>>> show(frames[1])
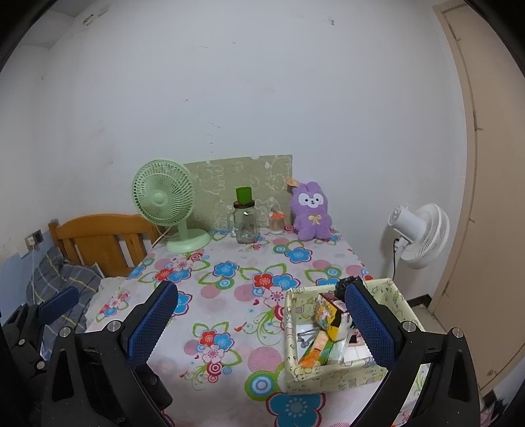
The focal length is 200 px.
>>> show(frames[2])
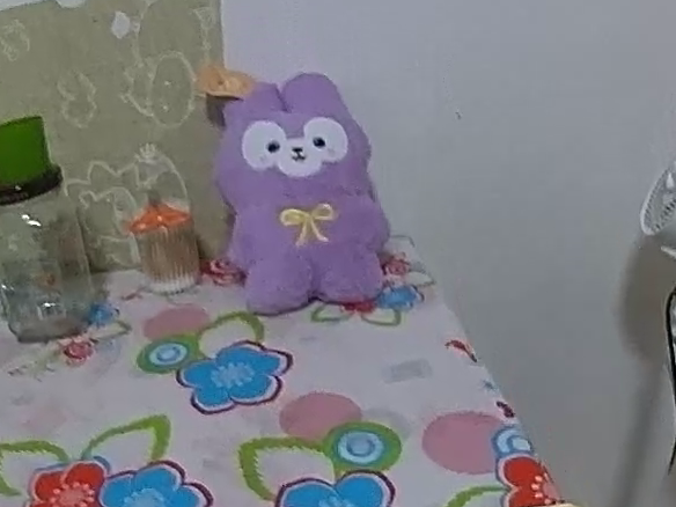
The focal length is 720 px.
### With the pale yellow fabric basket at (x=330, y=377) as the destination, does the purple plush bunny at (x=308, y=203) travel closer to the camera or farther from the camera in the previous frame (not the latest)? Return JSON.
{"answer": "closer"}

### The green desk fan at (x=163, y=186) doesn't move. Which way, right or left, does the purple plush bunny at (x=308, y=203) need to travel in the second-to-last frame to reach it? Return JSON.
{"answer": "left"}

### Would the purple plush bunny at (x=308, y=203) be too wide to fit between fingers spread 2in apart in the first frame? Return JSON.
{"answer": true}

